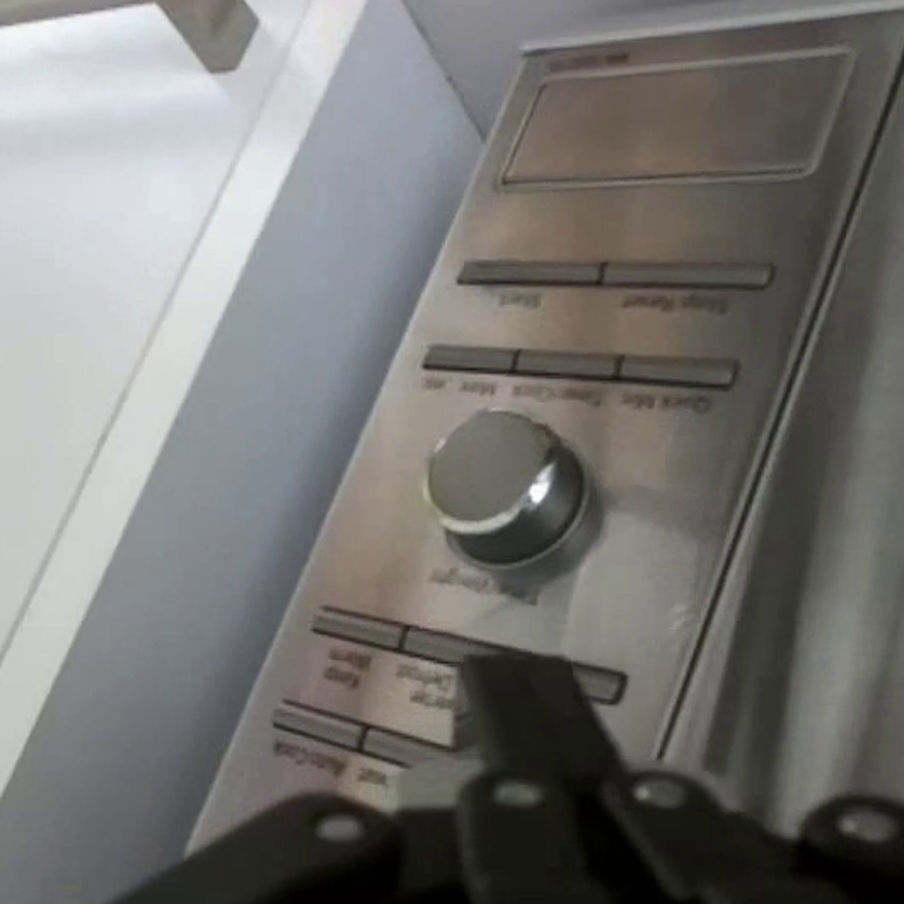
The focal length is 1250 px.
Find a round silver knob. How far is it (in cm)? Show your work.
Pixel: (502, 481)
Endpoints: (448, 435), (562, 549)
Apparent span = √((562 - 448)² + (549 - 435)²) = 161 px
Physical span ≈ 3.1 cm
Depth = focal length · physical span / apparent span = 1250 · 3.1 / 161 = 24.1 cm
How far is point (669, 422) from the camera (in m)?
0.23
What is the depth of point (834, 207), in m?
0.23
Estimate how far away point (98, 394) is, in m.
0.32
